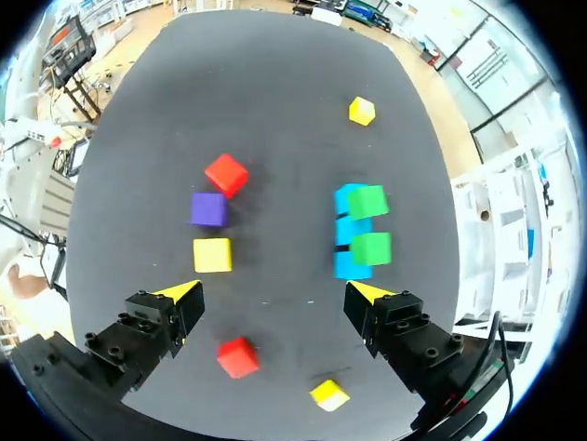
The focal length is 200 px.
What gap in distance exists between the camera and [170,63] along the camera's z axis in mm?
217

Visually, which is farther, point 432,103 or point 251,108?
point 432,103

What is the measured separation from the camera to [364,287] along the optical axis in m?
0.10

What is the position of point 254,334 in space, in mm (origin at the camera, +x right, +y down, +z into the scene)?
(-40, 123, 184)

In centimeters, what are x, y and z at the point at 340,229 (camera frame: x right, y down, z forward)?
(5.3, 1.0, 22.2)

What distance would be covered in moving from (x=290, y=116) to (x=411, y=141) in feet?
0.76

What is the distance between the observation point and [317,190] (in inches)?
9.09

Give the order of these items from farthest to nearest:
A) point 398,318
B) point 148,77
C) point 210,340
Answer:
point 148,77
point 210,340
point 398,318

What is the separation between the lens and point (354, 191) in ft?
0.61

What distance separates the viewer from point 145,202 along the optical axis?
17.9 cm

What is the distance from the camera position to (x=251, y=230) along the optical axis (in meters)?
0.20

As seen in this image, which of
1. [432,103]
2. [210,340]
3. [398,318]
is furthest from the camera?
[432,103]

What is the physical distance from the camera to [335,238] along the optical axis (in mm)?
225

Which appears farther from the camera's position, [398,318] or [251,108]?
[251,108]

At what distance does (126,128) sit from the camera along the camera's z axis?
0.18 metres

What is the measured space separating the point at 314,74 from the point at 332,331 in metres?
0.39

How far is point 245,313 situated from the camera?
0.610 feet

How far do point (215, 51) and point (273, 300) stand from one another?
0.42 m

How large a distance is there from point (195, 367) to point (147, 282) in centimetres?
11.3

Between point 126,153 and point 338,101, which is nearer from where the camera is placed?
point 126,153

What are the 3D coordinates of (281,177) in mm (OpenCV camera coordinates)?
(-14, -50, 223)

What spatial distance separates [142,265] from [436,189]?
464 mm

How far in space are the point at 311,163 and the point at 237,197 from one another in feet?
0.33
